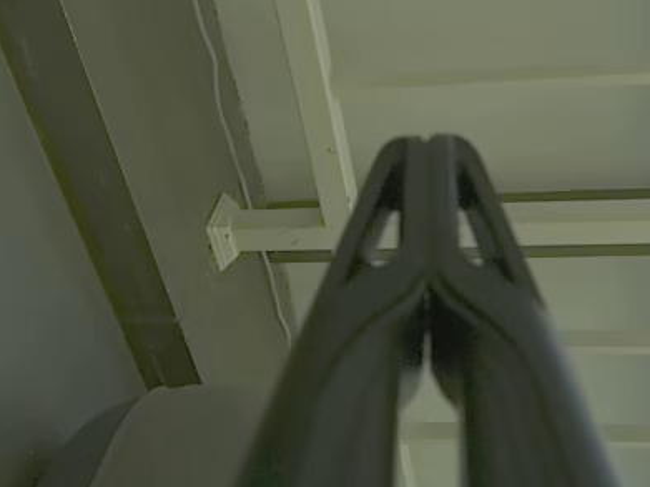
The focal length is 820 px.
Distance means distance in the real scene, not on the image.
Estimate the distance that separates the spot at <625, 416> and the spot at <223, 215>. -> Somewhere around 684 millimetres.
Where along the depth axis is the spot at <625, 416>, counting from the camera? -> The depth is 1237 millimetres.
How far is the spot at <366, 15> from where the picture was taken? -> 1054 millimetres or so.
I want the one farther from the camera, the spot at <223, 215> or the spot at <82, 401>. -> Farther: the spot at <223, 215>
